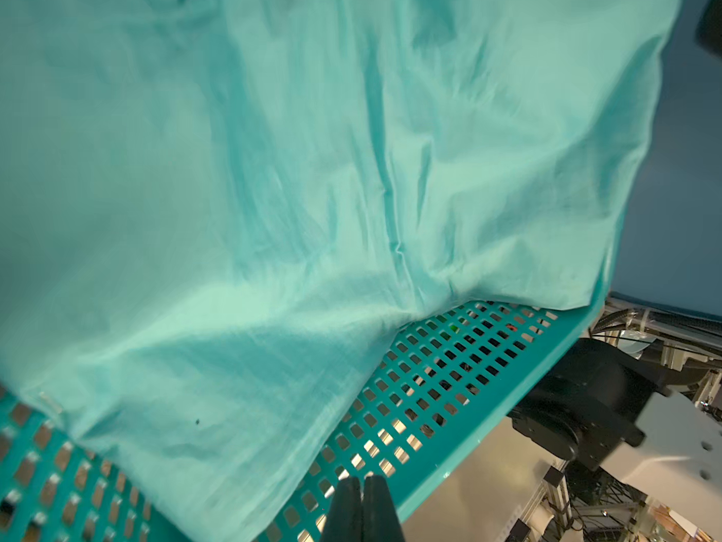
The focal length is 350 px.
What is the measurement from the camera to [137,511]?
0.145 m

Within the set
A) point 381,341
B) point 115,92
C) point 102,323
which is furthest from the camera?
point 381,341

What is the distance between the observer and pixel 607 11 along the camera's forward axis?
0.126 meters

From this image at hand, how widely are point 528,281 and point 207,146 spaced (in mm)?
211

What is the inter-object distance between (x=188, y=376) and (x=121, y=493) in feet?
0.167

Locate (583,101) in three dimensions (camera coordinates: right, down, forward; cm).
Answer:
(10.1, -7.2, 15.2)

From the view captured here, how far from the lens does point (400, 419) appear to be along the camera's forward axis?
209 millimetres

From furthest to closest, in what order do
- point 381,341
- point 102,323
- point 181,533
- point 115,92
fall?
1. point 381,341
2. point 181,533
3. point 102,323
4. point 115,92

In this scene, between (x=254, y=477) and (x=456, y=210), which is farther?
(x=456, y=210)

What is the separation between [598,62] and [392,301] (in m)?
0.149

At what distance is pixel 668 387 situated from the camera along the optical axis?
0.835 ft

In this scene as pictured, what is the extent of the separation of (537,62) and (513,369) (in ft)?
0.556

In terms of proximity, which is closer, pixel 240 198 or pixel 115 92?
pixel 115 92

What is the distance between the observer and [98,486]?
0.134 m

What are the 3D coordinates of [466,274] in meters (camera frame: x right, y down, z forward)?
(0.071, 0.002, 0.229)

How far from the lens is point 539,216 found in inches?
8.07

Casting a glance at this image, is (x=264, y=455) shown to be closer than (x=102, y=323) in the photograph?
No

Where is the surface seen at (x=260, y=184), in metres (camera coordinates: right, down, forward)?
(-0.037, -0.030, 0.127)

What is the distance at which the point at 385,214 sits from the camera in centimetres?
16.9

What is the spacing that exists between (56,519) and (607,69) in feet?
0.852

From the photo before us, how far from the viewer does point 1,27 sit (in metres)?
0.082

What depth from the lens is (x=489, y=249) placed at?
218 mm

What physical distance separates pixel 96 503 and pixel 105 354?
2.16 inches
